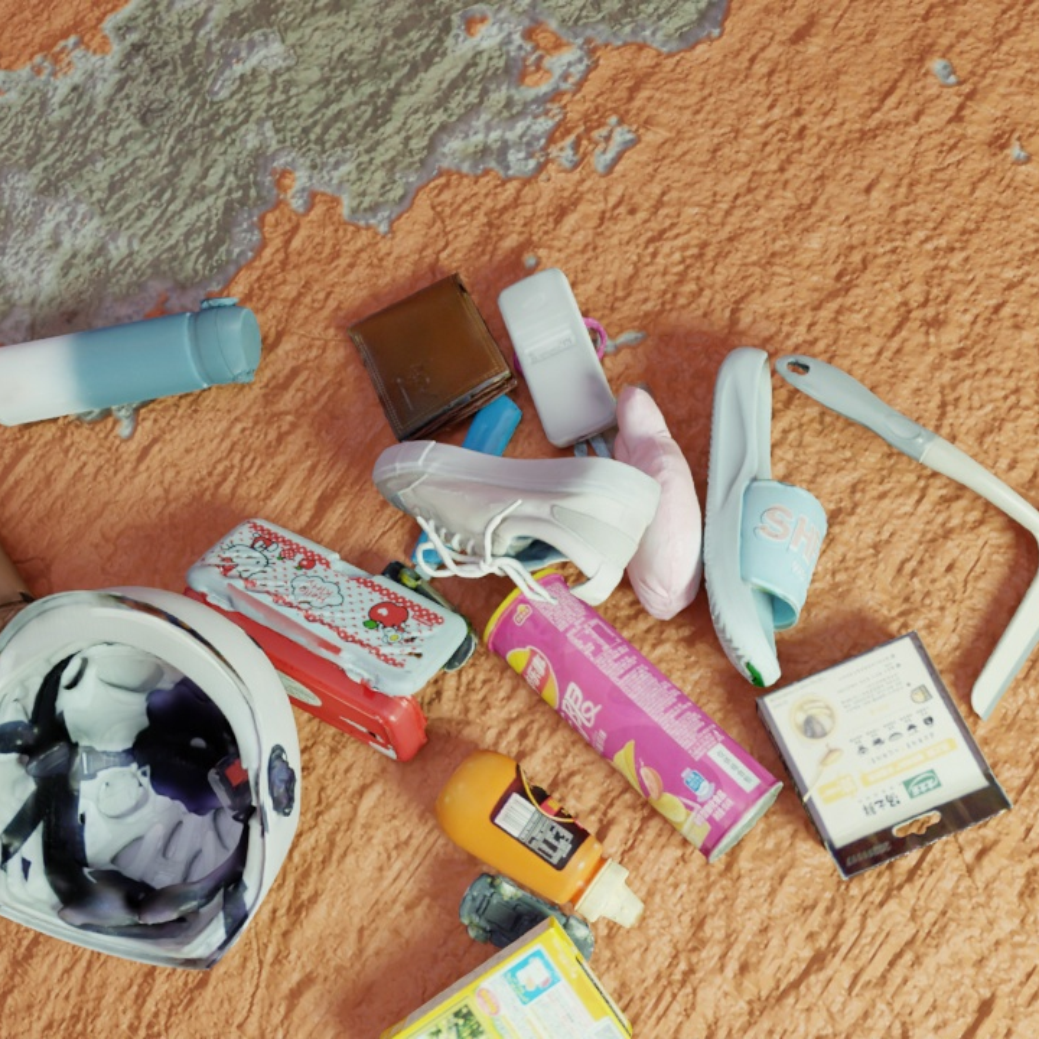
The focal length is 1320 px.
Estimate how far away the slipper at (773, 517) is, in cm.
88.1
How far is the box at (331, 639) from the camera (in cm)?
93.1
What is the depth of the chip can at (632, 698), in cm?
87.3
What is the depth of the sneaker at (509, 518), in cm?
87.4
